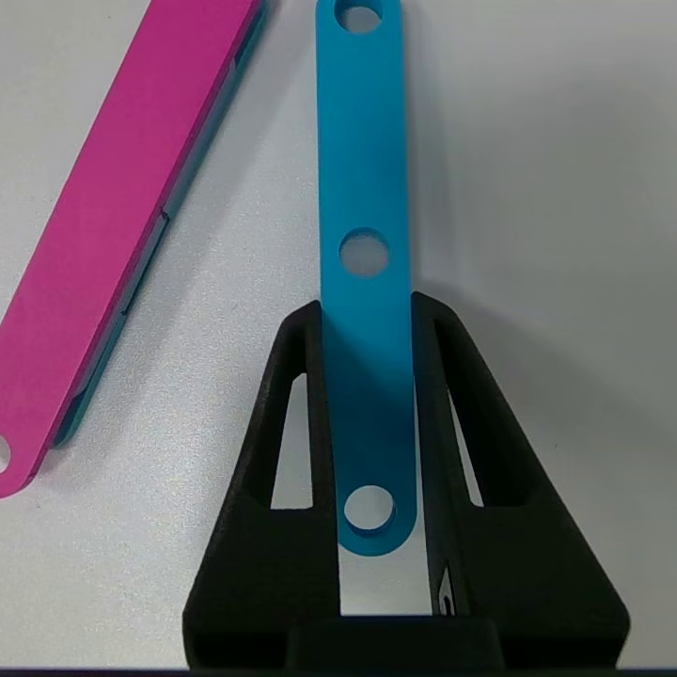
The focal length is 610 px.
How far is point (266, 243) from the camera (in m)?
0.135
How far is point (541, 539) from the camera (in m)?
0.079
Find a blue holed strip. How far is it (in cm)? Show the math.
Position in the image: (362, 73)
Edge pixels: (320, 278), (410, 276)
Apparent span = √((410 − 320)² + (278 − 276)²) = 90 px
Actual span ≈ 1.8 cm
Distance from the camera = focal length × actual span / apparent span = 610 × 1.8 / 90 = 12.2 cm
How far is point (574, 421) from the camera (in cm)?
13.1
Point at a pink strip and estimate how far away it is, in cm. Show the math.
Position in the image: (190, 34)
Edge pixels: (51, 216), (137, 256)
Apparent span = √((137 − 51)² + (256 − 216)²) = 95 px
Actual span ≈ 2.0 cm
Distance from the camera = focal length × actual span / apparent span = 610 × 2.0 / 95 = 12.8 cm
